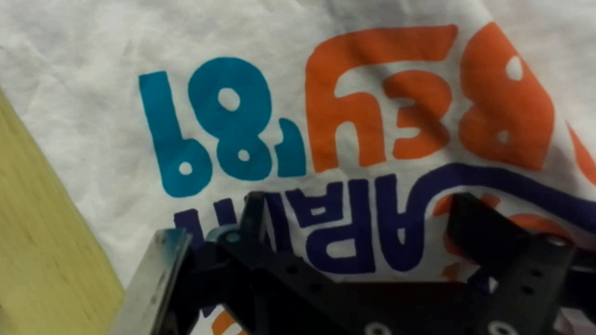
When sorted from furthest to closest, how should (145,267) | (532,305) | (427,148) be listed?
(427,148), (145,267), (532,305)

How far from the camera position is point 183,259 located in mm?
102

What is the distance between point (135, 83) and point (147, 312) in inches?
3.96

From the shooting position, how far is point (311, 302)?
0.258 feet

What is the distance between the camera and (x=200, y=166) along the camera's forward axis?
157 mm

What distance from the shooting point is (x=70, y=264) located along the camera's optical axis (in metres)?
0.188

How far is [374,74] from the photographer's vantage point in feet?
0.443

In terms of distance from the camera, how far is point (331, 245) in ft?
0.529

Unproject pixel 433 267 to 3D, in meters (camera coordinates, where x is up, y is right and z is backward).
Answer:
(-0.047, 0.063, -0.160)

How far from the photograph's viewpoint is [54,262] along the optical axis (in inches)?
7.42

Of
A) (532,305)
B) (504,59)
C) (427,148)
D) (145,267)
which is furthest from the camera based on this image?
(427,148)

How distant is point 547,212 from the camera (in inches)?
5.51

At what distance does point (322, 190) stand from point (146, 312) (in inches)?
3.57

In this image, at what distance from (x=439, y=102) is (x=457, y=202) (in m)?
0.046

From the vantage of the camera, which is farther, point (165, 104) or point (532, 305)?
point (165, 104)

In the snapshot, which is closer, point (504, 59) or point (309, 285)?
point (309, 285)

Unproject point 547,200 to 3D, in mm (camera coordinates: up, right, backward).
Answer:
(-13, 101, -138)

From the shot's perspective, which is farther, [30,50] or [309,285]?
[30,50]

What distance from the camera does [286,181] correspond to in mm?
155

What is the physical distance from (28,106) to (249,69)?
101mm

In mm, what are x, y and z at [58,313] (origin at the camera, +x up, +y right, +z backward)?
(-88, -144, -206)

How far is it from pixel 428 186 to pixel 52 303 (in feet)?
0.723

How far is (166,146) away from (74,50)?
53mm
